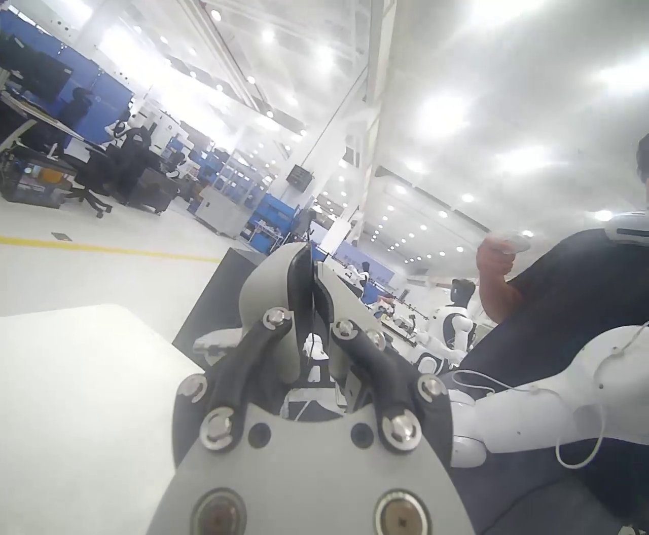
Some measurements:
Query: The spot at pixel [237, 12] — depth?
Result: 416.2cm.
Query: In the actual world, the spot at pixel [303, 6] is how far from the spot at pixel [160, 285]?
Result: 456.4cm.
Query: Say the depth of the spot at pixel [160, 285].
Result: 227.0cm.
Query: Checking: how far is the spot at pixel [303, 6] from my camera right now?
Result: 347.1cm.
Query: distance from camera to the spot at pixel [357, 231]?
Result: 707.1cm.
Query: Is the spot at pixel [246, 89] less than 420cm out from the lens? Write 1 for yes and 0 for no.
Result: 0
